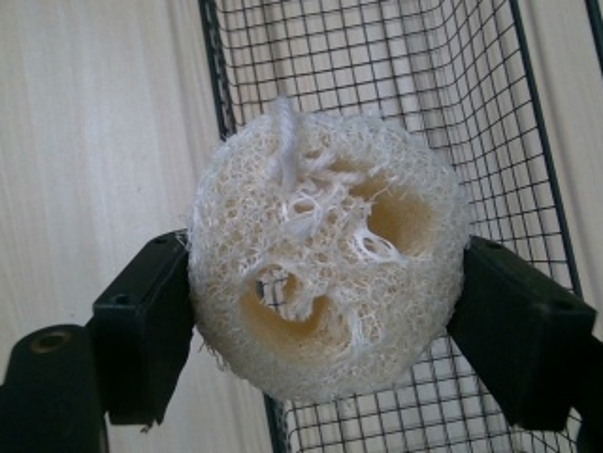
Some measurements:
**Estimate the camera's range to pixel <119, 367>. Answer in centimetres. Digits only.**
6.5

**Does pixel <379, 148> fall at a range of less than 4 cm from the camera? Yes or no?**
no

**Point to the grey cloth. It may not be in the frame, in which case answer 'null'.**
null

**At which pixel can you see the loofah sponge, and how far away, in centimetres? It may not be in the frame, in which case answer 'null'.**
<325, 284>, 7.2 cm

